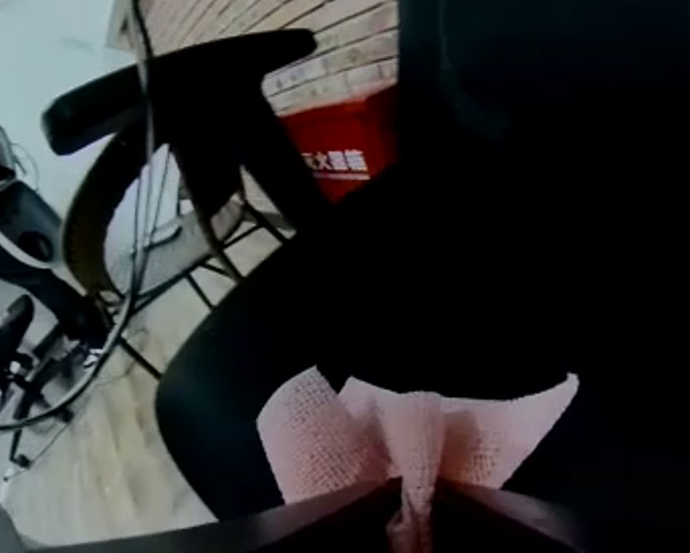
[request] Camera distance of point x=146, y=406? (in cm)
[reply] I'd say 94.1 cm.
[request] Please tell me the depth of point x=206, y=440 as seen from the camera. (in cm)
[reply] About 17.0 cm from the camera.
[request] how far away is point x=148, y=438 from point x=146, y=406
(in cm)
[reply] Just about 13.7 cm.
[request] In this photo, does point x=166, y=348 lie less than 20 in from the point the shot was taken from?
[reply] No
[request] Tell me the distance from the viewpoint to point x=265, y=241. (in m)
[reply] It's roughly 1.585 m from the lens.
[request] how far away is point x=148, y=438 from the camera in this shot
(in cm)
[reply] 83.4 cm from the camera.
